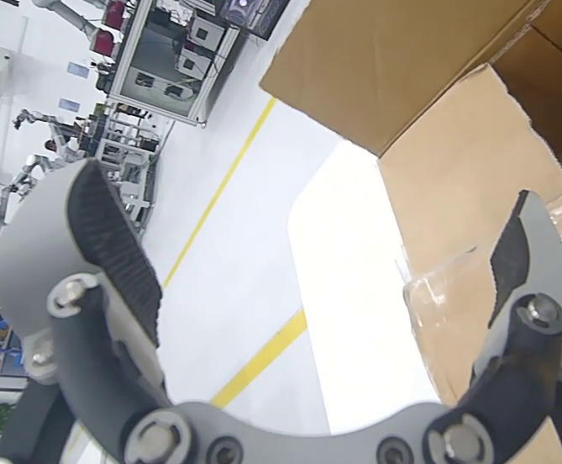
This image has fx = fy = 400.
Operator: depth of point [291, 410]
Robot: 67.3 inches.
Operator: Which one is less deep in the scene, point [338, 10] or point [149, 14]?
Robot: Point [338, 10].
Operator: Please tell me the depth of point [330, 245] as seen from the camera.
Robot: 25.7 inches.
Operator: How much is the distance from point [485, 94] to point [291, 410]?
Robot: 65.5 inches.
